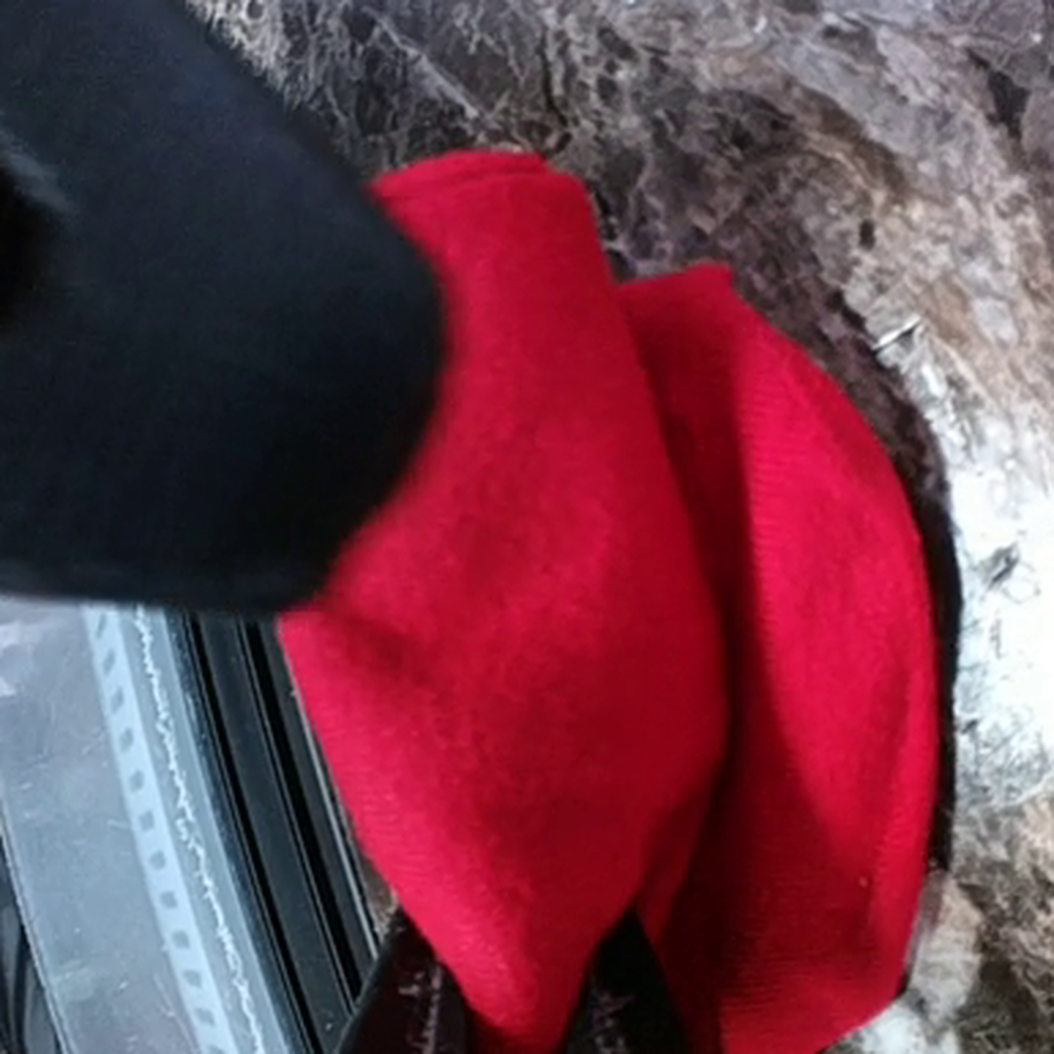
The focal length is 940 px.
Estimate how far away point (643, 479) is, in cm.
6.6
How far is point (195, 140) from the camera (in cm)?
3.4
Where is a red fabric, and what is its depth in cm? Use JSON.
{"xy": [618, 664], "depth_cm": 6.5}
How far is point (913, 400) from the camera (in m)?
0.066
